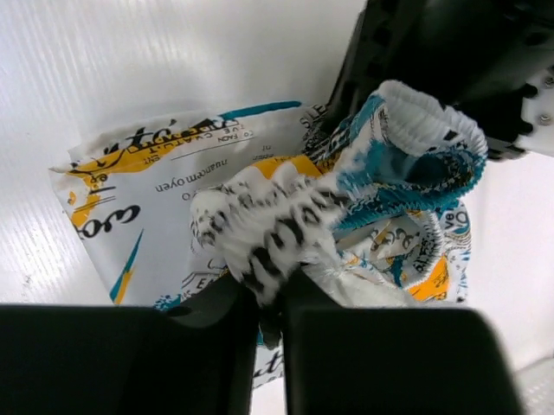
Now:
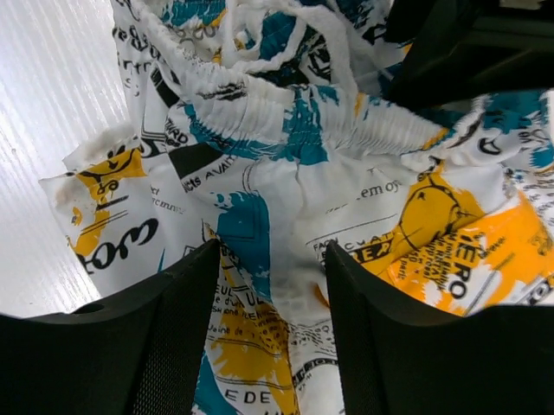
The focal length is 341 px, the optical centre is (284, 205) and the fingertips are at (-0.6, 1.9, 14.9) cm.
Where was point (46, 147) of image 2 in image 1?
[54, 138]
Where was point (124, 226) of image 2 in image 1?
[110, 208]
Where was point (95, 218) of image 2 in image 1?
[87, 200]
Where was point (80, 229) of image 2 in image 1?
[74, 208]
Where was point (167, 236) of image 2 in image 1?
[147, 219]
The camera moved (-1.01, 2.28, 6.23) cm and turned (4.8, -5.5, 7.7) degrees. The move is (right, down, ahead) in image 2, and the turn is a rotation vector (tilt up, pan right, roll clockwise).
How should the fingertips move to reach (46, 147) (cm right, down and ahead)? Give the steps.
Same point in image 1: (54, 138)
Lens distortion: small
Corrected for the turn = (54, 138) rotated by (-4.8, 5.5, -7.7) degrees = (96, 197)
Parallax in x = 96 - 46 = 50 px
Pixels from centre = 96 - 284 = -188 px
Depth = (focal length * move right - pixels from centre * move ahead) / parallax = (341 * (-1.01) - (-188) * 6.23) / 50 = (-344.41 - (-1171.24)) / 50 = 826.83 / 50 = 16.5 cm
Right of the camera: about -11.7 cm
Down from the camera: about -2.8 cm
Offset = (right, down, depth) - fingertips = (-11.7, -2.8, 16.5) - (-0.6, 1.9, 14.9) = (-11.1, -4.7, 1.6) cm
Between the fingers? no
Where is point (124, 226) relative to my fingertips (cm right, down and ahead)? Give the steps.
Same point in image 1: (110, 208)
Lens distortion: small
Corrected for the turn = (110, 208) rotated by (-4.8, 5.5, -7.7) degrees = (152, 256)
Parallax in y = 256 - 226 = 30 px
Pixels from centre = 256 - 205 = 51 px
Depth = (focal length * move down - pixels from centre * move ahead) / parallax = (341 * 2.28 - 51 * 6.23) / 30 = (777.48 - 317.73) / 30 = 459.75 / 30 = 15.3 cm
Right of the camera = (x - centre x) * depth / focal length = (124 - 284) * 15.3 / 341 = -7.2 cm
Down from the camera = (y - centre y) * depth / focal length = (226 - 205) * 15.3 / 341 = 0.9 cm
Offset = (right, down, depth) - fingertips = (-7.2, 0.9, 15.3) - (-0.6, 1.9, 14.9) = (-6.6, -1.0, 0.4) cm
Between the fingers? no
